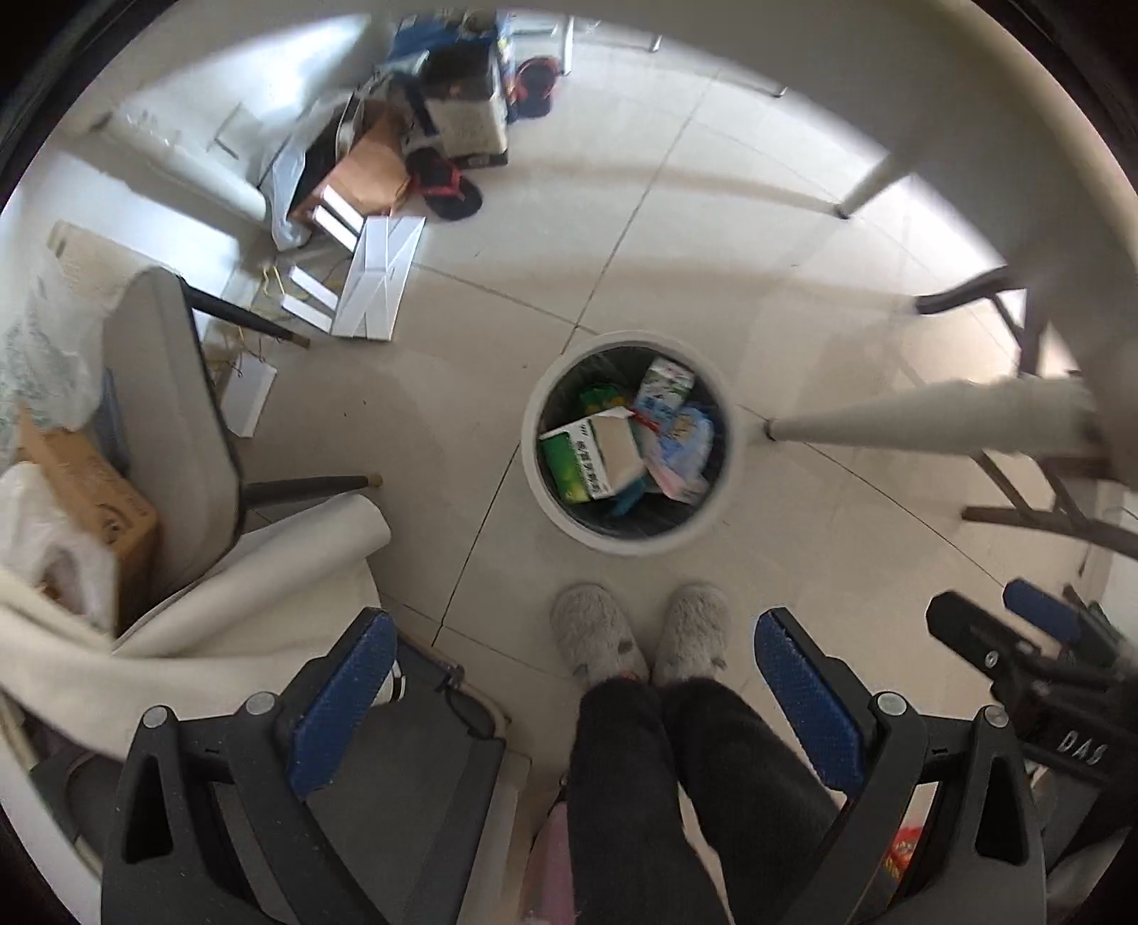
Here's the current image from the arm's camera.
- the round white trash bin at (658, 525) width: 26 cm
- depth reading for the round white trash bin at (658, 525): 54 cm
